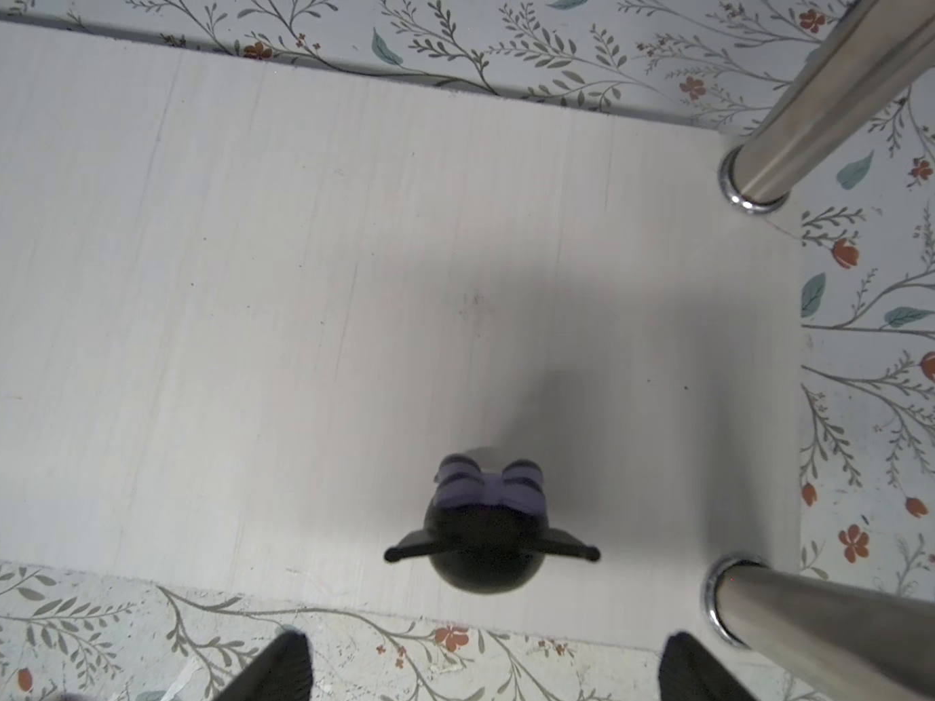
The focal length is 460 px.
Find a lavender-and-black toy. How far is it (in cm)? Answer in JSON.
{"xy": [486, 538], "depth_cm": 11.7}
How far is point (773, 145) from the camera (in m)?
0.168
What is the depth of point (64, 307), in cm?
17.2
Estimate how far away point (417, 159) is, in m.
0.188
